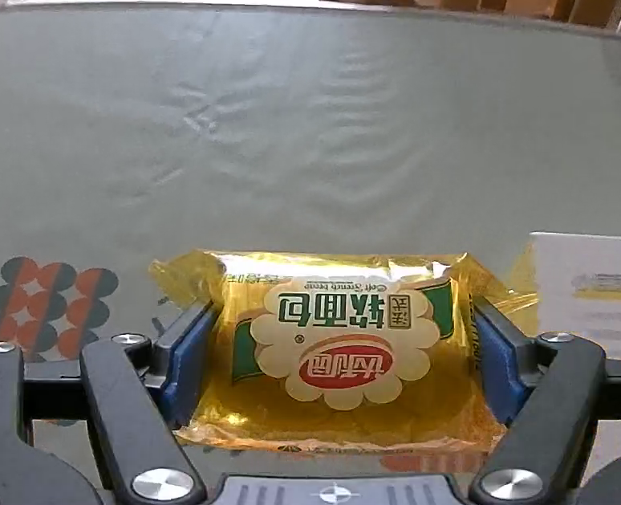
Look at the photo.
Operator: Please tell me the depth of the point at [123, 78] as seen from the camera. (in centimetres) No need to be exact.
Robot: 42
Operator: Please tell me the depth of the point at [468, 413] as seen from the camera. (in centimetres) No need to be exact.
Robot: 12
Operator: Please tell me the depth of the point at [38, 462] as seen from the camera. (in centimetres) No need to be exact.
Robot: 6
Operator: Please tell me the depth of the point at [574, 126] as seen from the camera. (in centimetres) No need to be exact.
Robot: 39
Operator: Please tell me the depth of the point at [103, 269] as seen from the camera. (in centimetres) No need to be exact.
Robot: 34
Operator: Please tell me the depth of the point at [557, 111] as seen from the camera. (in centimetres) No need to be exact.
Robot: 40
